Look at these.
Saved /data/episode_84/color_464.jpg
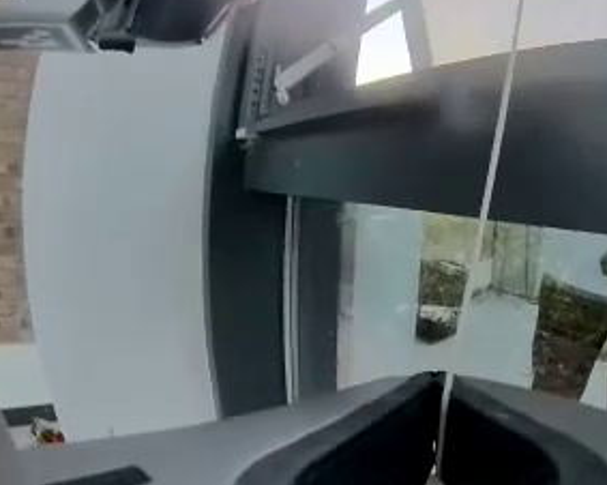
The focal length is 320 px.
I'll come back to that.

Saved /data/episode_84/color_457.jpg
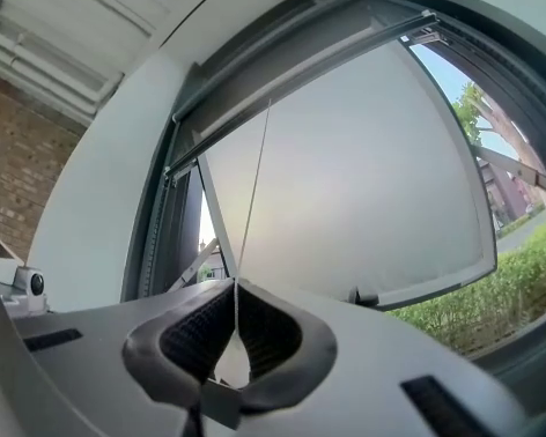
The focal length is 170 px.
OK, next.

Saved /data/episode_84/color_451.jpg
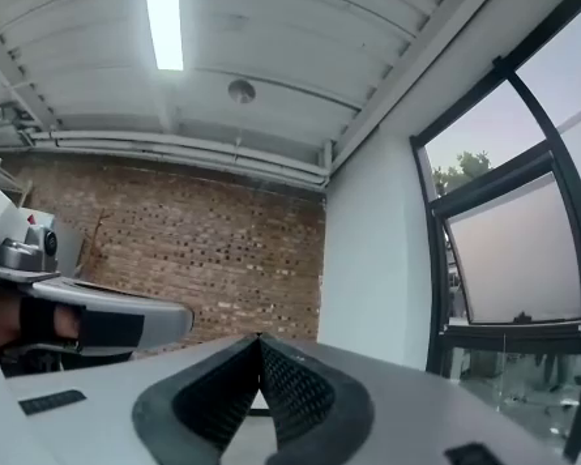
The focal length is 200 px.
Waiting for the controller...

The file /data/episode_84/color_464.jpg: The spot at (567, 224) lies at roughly 12 centimetres from the camera.
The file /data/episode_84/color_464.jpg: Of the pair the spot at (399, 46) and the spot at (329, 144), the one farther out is the spot at (399, 46).
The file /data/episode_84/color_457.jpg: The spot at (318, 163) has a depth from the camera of 49 centimetres.
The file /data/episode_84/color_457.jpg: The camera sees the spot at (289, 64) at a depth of 44 centimetres.
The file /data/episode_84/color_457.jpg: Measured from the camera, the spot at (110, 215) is 35 centimetres away.
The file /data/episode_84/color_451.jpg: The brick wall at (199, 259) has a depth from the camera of 178 centimetres.
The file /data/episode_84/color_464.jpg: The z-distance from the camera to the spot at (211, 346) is 53 centimetres.
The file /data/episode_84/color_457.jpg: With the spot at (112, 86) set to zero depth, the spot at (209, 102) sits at -31 centimetres.
